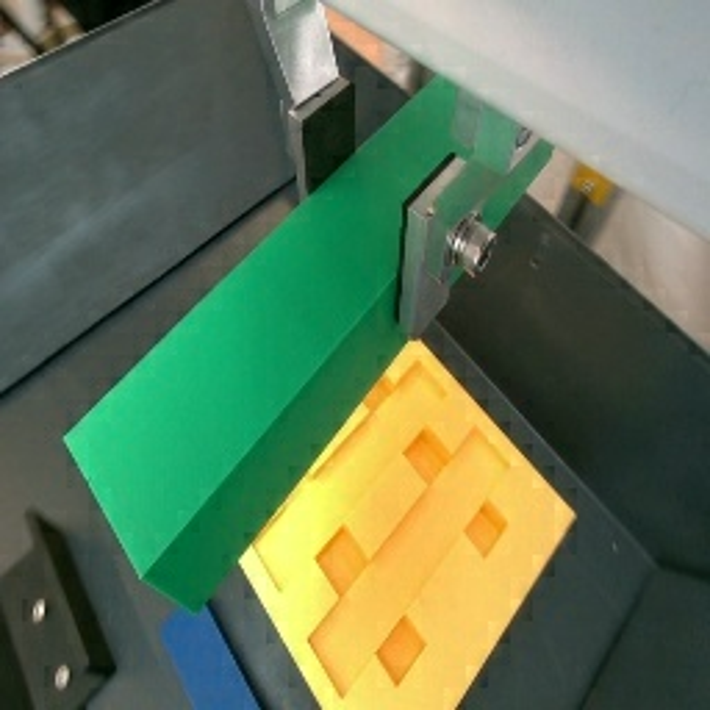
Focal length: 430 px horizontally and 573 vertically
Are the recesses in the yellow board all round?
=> No, they are rectangular or square.
Not the pixel distance, the real one: how far is the point seen at <250, 367> from the spot at <356, 683>? Tell me briefly.
=> Looks like 26.6 cm.
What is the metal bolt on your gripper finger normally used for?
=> Fastening parts together
The point seen at <250, 367> is how far from the camera? Tell me briefly.
=> The point seen at <250, 367> sits about 11.9 cm away.
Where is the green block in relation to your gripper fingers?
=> The green block is between your gripper fingers.
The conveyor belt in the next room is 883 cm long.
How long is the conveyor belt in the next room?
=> 883 cm
